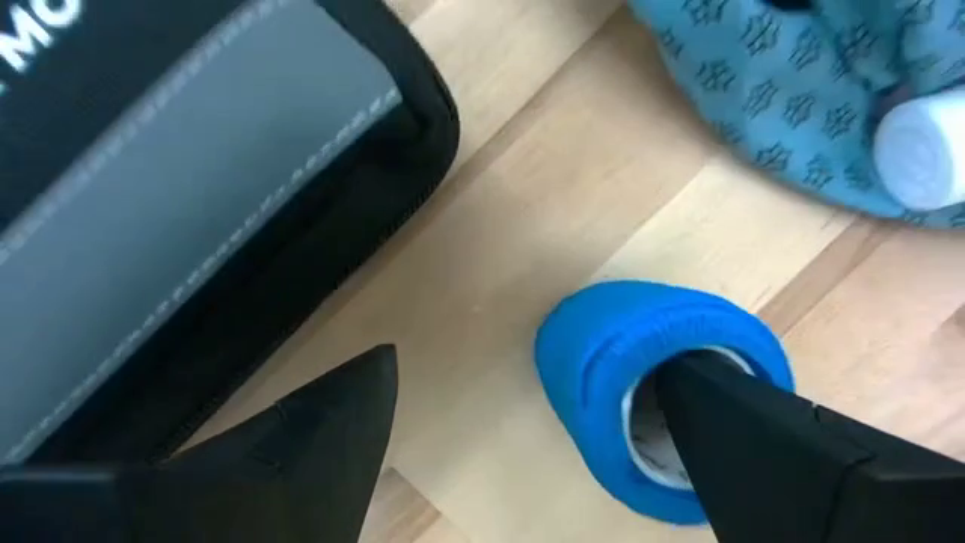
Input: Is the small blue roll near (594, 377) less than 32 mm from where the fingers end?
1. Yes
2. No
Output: 1.
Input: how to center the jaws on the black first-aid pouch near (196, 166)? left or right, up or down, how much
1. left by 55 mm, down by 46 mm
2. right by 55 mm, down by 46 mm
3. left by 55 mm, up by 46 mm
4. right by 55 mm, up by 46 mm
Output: 3.
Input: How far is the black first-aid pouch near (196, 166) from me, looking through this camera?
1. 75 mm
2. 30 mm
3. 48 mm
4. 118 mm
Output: 1.
